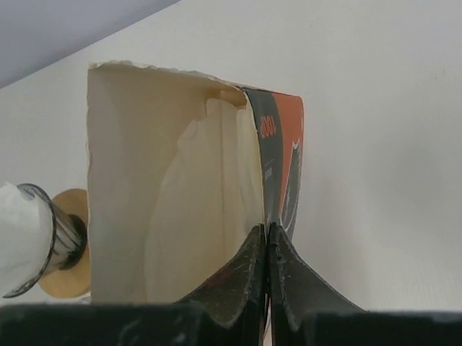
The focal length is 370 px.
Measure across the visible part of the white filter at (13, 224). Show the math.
Actual size ≈ 9.3 cm
Edge pixels: (13, 185), (13, 288)
Apparent size = 288 − 185 = 103 px
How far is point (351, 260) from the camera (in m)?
0.383
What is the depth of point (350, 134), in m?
0.413
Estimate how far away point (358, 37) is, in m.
0.433
